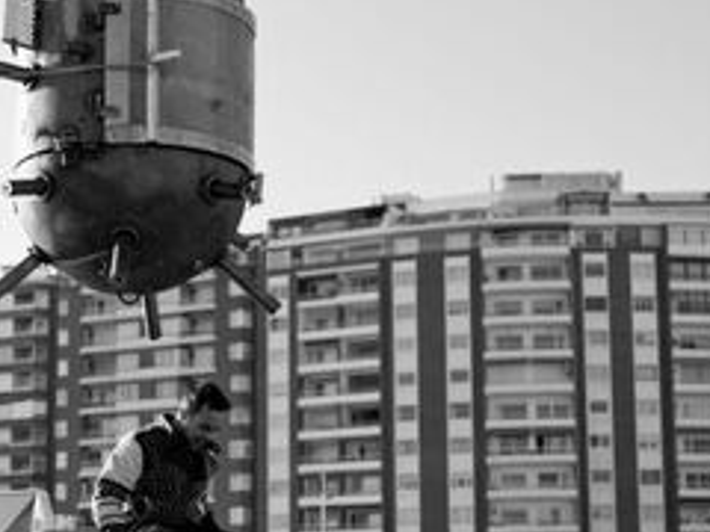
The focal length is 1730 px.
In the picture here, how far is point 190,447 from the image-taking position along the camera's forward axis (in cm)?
728

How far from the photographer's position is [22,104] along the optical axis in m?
6.58

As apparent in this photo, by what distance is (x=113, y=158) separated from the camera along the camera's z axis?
640 cm

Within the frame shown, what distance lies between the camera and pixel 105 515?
698cm

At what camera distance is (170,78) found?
6499mm

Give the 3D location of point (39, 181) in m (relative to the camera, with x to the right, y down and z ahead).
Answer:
(-1.18, -0.32, 6.45)

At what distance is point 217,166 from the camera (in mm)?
6611

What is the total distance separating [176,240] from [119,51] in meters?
0.74

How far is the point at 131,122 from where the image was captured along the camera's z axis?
639 centimetres

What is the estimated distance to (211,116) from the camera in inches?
259

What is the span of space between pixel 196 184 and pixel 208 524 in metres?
1.49

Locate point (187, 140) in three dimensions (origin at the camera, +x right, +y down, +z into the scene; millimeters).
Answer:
(-628, -472, 6471)

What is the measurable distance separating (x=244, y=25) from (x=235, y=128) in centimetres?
46

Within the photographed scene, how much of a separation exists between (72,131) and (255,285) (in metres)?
1.38

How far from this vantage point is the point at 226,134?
6.65 meters

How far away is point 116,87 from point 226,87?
48 cm

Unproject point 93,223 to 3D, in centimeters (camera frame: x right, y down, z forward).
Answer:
(-99, -16, 647)

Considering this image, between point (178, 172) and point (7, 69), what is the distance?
755 millimetres
